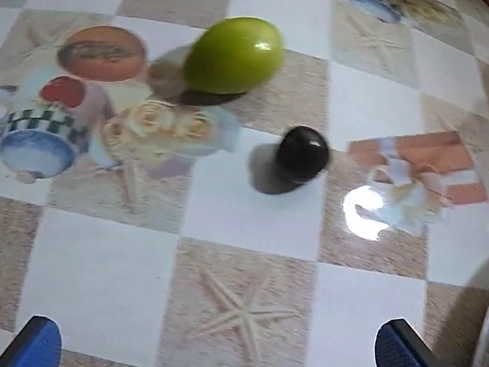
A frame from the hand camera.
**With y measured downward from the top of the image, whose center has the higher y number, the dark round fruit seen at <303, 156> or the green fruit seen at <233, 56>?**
the dark round fruit

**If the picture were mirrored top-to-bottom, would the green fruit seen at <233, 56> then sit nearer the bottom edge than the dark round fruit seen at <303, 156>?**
yes

